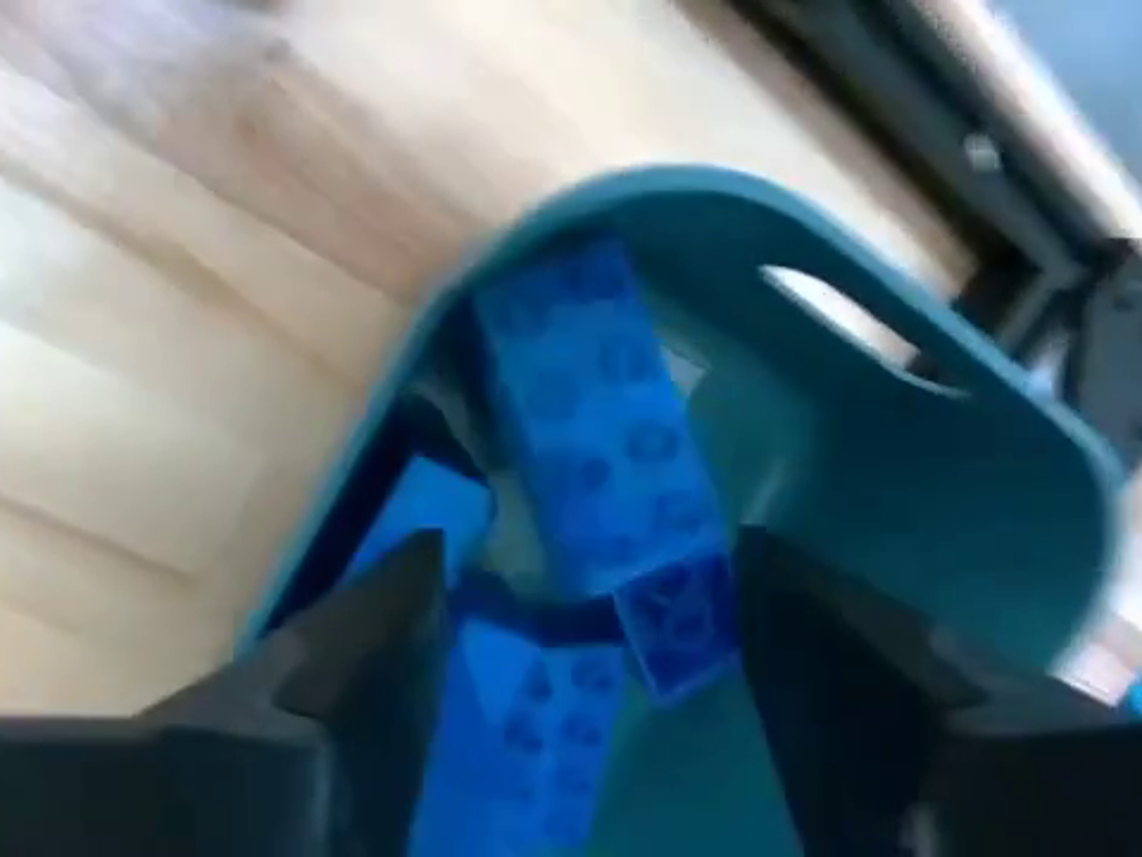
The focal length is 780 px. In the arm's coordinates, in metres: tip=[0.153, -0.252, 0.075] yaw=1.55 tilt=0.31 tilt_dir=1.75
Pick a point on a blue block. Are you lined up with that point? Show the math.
Blue block: pixel (586, 405)
Where the gripper would land: (462, 428)
Offset right in the picture ≈ 0.012 m
Offset up in the picture ≈ 0.015 m
Picture right, in the arm's axes = (cos(yaw), sin(yaw)) = (cos(1.55), sin(1.55)) = (0.021, 1.000)
Picture up, in the arm's axes = (-sin(yaw), cos(yaw)) = (-1.000, 0.021)
Move = offset right * picture right + offset up * picture up = 0.012 * (0.021, 1.000) + 0.015 * (-1.000, 0.021) = (-0.015, 0.012) m
New position = tip + move = (0.153, -0.252) + (-0.015, 0.012) = (0.138, -0.240) m
Length of the move = sqrt((-0.015)^2 + 0.012^2) = 0.019 m
Lined up (within 0.02 m)? 0.019 < 0.02, so yes
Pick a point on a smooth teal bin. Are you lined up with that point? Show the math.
Smooth teal bin: pixel (940, 486)
Where the gripper would land: (462, 428)
Offset right in the picture ≈ 0.094 m
Offset up in the picture ≈ -0.009 m
Picture right, in the arm's axes = (cos(yaw), sin(yaw)) = (cos(1.55), sin(1.55)) = (0.021, 1.000)
Picture up, in the arm's axes = (-sin(yaw), cos(yaw)) = (-1.000, 0.021)
Move = offset right * picture right + offset up * picture up = 0.094 * (0.021, 1.000) + (-0.009) * (-1.000, 0.021) = (0.011, 0.094) m
New position = tip + move = (0.153, -0.252) + (0.011, 0.094) = (0.164, -0.158) m
Length of the move = sqrt(0.011^2 + 0.094^2) = 0.095 m
Lined up (within 0.02 m)? 0.095 >= 0.02, so no
